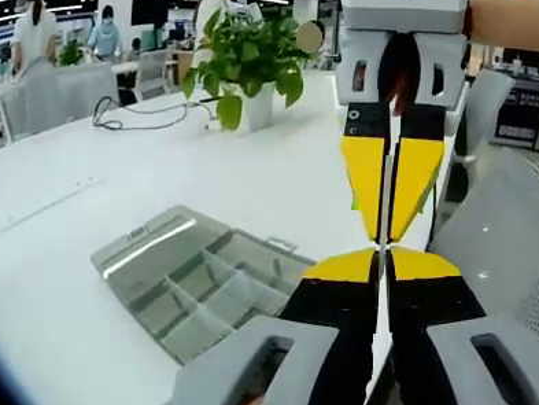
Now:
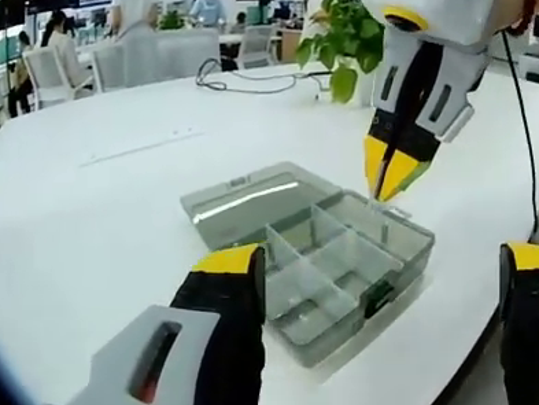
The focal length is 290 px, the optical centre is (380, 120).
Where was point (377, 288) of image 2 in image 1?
hidden
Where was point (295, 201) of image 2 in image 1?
[190, 245]
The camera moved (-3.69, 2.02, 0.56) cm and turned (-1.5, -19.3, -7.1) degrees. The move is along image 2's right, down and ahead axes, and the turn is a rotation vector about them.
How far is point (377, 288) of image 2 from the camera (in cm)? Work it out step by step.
In image 1: hidden, so can't triangulate
Depth: about 18.9 cm
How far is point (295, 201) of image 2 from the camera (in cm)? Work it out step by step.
In image 1: (190, 245)
Lens distortion: too large to triangulate
Depth: about 30.7 cm
